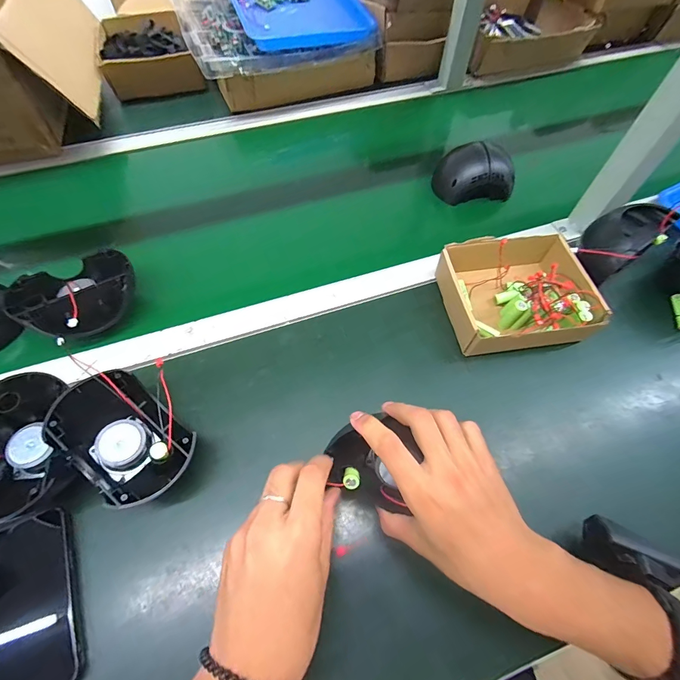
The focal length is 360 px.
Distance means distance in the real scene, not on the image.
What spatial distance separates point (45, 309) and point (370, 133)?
0.776 metres

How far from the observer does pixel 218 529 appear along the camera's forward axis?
366 millimetres

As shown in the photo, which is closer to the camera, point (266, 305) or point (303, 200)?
point (266, 305)

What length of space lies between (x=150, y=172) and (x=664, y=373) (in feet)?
3.262

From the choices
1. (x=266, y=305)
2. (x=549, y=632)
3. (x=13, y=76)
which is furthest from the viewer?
(x=13, y=76)

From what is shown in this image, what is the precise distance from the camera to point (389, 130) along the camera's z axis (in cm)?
86.7

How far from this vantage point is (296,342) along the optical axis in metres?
0.463

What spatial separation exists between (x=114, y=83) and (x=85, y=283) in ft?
1.730

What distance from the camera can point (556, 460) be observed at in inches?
15.51

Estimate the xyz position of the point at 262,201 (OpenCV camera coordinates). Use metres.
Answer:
(-0.212, -0.376, 0.984)

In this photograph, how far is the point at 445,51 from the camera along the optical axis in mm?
738

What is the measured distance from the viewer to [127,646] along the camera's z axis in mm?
305

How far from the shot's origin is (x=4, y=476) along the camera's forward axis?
0.349 m

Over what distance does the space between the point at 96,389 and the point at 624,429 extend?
0.572 m

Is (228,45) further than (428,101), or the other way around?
(428,101)

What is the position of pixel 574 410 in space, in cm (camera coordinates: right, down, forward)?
(27.4, 8.2, 42.3)

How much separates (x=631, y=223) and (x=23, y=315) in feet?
2.402

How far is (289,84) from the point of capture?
703 mm

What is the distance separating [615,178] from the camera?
19.83 inches

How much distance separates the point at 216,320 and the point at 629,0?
4.047 ft

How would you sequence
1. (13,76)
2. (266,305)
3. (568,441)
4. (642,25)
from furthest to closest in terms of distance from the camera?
(642,25) > (13,76) > (266,305) > (568,441)

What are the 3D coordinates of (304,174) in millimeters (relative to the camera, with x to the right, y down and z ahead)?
(-92, -431, 942)

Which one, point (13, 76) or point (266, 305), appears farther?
point (13, 76)
